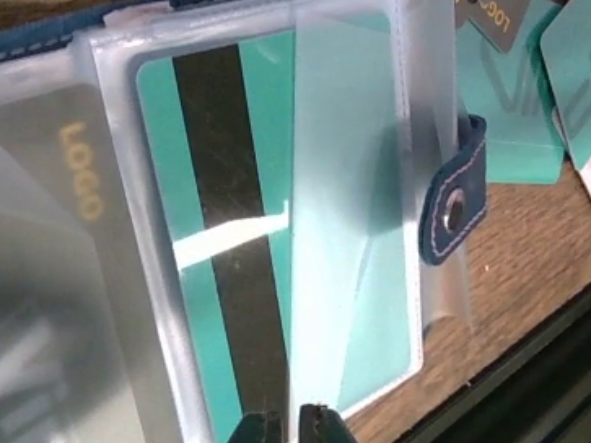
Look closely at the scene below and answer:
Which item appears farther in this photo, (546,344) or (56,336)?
(546,344)

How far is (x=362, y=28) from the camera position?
123 mm

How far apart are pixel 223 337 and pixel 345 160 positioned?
43 mm

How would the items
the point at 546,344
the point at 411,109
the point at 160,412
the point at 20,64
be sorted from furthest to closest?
the point at 546,344 → the point at 411,109 → the point at 160,412 → the point at 20,64

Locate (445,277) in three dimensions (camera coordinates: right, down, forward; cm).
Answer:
(4.3, 1.6, 18.6)

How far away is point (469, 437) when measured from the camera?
23.1 centimetres

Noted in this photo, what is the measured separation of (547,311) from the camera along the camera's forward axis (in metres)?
0.23

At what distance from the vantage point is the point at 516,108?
0.614 ft

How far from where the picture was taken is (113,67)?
94mm

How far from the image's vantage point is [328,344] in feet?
0.46

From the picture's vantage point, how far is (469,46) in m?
0.17

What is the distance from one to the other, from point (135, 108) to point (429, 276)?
10.8 cm

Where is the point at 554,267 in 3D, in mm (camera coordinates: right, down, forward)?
(93, 17, 229)

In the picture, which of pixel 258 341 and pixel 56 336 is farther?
pixel 258 341

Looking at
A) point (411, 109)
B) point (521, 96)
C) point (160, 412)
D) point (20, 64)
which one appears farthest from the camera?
point (521, 96)

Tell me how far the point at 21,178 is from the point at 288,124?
50mm

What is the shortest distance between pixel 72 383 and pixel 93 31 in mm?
54

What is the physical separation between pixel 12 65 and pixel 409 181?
85 millimetres

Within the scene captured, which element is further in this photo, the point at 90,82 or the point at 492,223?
the point at 492,223

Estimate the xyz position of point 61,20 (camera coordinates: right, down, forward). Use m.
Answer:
(-0.036, -0.031, 0.098)

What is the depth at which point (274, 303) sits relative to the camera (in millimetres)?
127

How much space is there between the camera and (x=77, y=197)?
0.09m
